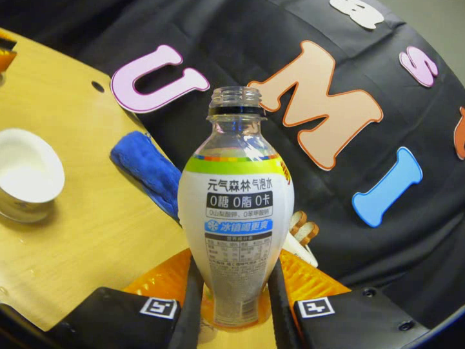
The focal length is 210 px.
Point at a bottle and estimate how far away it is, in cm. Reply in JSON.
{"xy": [235, 192], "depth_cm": 8.0}
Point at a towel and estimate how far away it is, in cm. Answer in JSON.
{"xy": [135, 155], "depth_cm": 37.0}
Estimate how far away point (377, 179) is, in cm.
56.3
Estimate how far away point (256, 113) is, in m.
0.097
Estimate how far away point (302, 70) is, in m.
0.616
